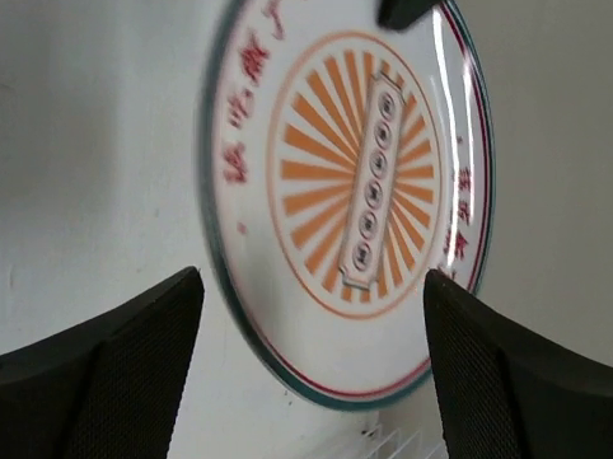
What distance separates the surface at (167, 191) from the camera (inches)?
Roughly 14.1 inches from the viewpoint.
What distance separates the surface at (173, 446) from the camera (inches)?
Roughly 15.5 inches from the viewpoint.
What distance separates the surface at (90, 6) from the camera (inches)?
Roughly 11.7 inches from the viewpoint.
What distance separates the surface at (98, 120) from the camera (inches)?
Roughly 12.2 inches from the viewpoint.
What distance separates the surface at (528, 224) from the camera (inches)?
Roughly 23.4 inches from the viewpoint.
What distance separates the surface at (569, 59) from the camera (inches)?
Roughly 22.0 inches from the viewpoint.
